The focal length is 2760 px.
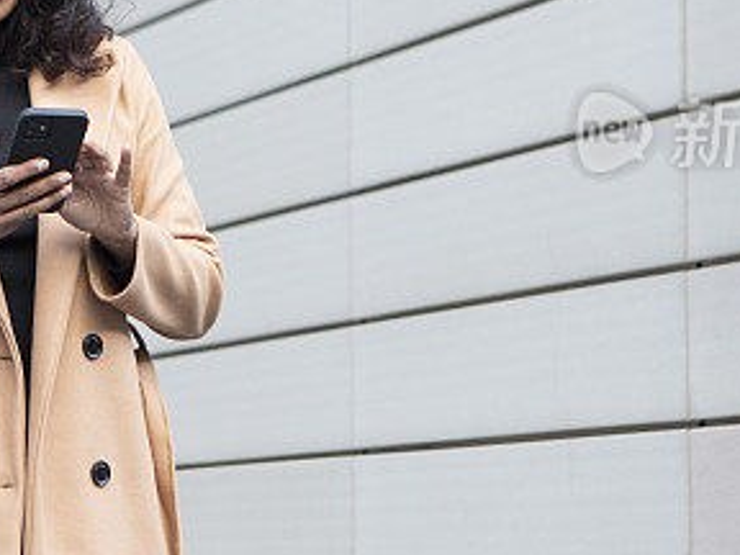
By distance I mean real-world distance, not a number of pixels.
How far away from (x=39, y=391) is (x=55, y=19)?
1.45 ft

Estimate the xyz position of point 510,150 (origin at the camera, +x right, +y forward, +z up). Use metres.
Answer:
(0.31, 6.12, 0.28)

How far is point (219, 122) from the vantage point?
765 centimetres

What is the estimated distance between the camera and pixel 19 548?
305 cm

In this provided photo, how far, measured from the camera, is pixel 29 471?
3.05 metres

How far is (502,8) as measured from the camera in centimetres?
615

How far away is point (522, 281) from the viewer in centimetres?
607

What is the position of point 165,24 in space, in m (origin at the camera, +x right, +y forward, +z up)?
(-0.59, 7.98, 0.73)

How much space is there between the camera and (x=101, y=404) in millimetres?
3105

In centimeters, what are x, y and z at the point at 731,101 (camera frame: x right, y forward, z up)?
(68, 530, 33)

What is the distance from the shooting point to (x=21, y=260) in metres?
3.13

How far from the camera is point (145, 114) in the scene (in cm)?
329

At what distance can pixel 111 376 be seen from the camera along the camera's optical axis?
3.12 m
